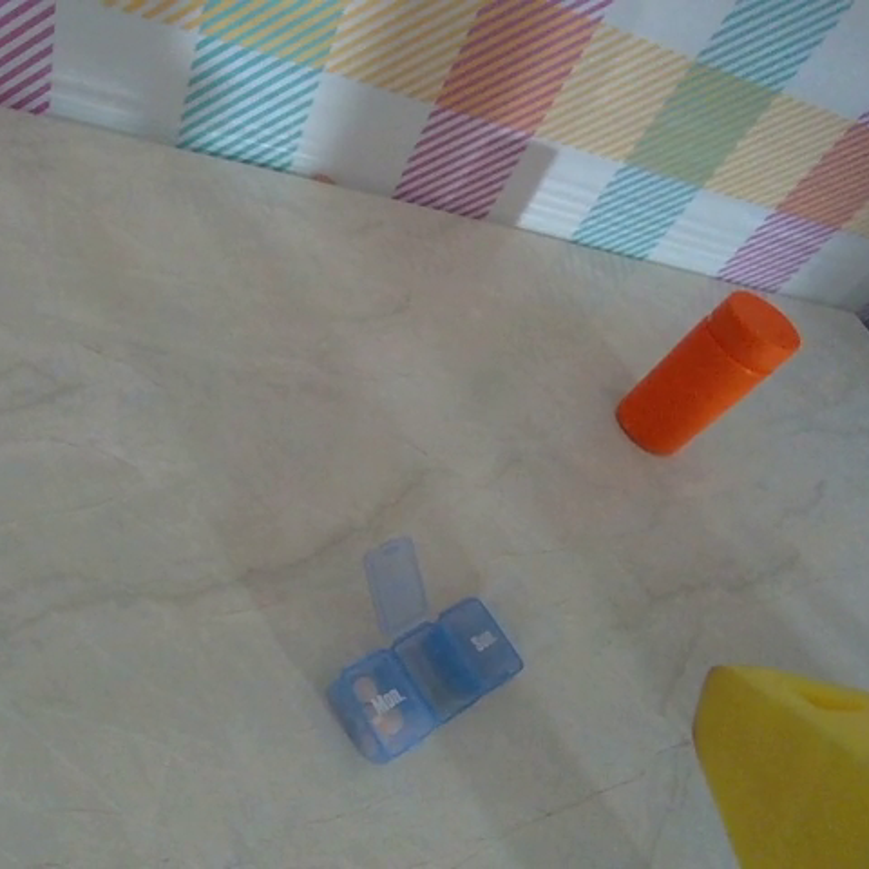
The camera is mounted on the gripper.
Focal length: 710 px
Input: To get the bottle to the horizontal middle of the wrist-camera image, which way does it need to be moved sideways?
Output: left
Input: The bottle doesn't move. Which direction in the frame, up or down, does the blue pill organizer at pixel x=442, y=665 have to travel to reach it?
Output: up
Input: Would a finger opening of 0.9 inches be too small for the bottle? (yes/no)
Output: yes
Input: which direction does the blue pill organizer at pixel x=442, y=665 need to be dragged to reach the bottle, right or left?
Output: right
